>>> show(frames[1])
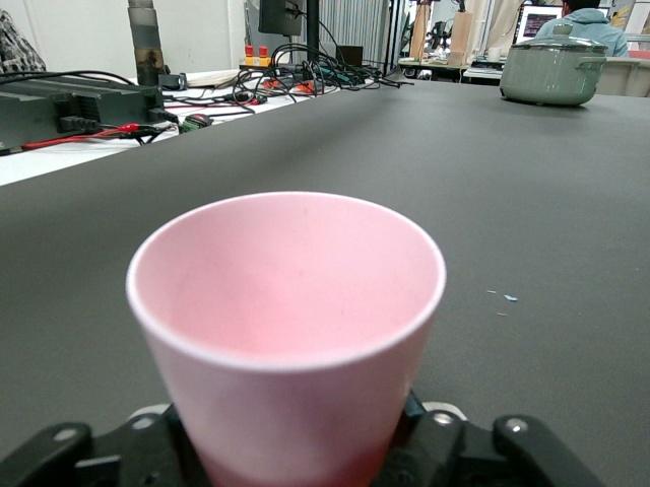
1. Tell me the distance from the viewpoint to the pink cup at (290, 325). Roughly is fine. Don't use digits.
Six inches
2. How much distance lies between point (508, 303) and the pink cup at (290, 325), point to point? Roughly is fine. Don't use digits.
Six inches
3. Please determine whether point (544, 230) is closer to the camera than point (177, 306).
No
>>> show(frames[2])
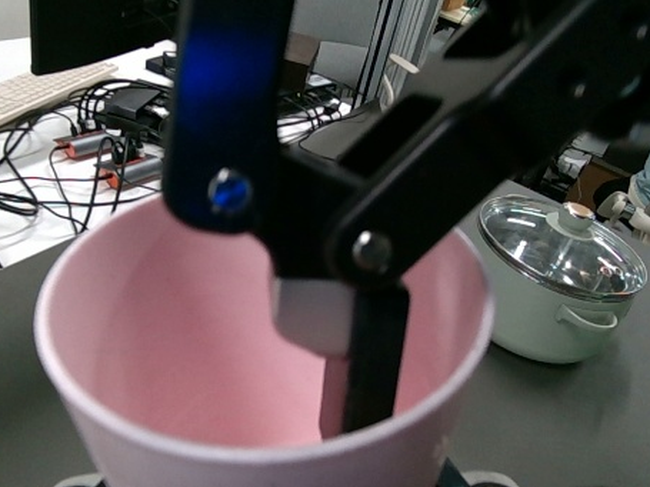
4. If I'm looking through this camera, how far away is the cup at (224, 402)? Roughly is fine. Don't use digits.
Six inches
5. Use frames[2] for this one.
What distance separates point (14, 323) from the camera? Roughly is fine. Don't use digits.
Twenty-five inches
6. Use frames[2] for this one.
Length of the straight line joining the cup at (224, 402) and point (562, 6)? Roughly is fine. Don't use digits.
Five inches
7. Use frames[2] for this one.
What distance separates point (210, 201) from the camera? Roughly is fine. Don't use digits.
Three inches
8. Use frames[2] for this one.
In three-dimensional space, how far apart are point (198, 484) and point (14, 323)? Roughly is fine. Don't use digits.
Twenty-six inches
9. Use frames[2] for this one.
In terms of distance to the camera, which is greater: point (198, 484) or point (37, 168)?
Point (37, 168)
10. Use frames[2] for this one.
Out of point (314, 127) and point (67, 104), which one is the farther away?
Point (314, 127)
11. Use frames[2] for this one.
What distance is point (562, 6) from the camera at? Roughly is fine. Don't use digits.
Three inches
